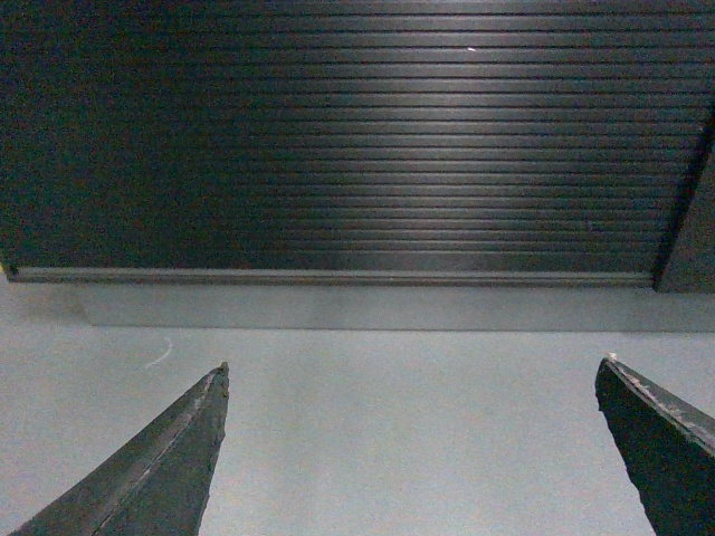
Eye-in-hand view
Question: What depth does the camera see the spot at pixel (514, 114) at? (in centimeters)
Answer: About 75.3 centimetres

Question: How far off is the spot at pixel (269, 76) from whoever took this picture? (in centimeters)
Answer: About 73.2 centimetres

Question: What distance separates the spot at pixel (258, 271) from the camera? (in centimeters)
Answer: About 95.7 centimetres

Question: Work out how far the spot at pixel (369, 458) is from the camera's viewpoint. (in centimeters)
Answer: About 76.1 centimetres

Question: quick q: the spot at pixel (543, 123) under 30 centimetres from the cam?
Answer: No

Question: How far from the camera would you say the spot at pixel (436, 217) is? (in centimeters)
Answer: About 85.6 centimetres

